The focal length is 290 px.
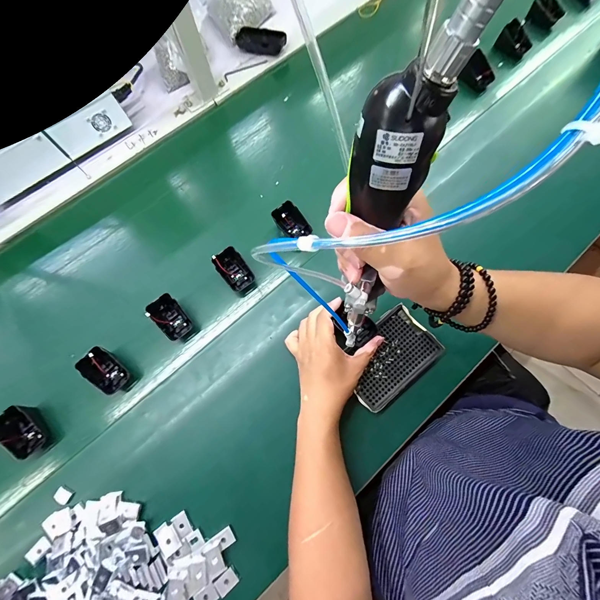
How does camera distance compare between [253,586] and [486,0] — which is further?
[253,586]

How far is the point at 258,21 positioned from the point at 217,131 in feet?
0.81

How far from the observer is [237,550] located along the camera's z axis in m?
0.38

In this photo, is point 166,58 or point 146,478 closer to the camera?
point 146,478

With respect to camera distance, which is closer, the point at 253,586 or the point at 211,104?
the point at 253,586

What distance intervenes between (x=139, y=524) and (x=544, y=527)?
0.44 metres

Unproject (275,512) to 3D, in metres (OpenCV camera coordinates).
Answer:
(-0.033, 0.288, 0.390)

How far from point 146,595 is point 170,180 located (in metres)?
0.81

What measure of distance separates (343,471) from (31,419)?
0.44 metres

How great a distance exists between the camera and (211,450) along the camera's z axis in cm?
40.2

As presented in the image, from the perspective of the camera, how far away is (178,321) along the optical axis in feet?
1.50

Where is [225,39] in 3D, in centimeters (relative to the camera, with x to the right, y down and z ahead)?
(-16.7, -58.4, 64.5)

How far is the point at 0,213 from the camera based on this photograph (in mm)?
545

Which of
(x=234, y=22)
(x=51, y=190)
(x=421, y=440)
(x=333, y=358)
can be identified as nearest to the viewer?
(x=333, y=358)

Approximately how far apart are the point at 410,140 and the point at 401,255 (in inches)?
3.26

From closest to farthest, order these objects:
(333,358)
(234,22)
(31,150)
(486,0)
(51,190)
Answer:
(486,0) → (333,358) → (31,150) → (51,190) → (234,22)

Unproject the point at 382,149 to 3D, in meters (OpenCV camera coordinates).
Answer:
(0.045, -0.082, 0.157)

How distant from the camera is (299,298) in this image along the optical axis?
0.47m

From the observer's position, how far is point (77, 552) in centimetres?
36.2

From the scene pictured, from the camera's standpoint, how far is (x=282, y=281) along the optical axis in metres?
0.48

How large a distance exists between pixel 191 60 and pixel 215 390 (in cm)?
59.0

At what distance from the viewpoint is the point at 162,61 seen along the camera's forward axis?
596mm

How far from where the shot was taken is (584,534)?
18.4cm
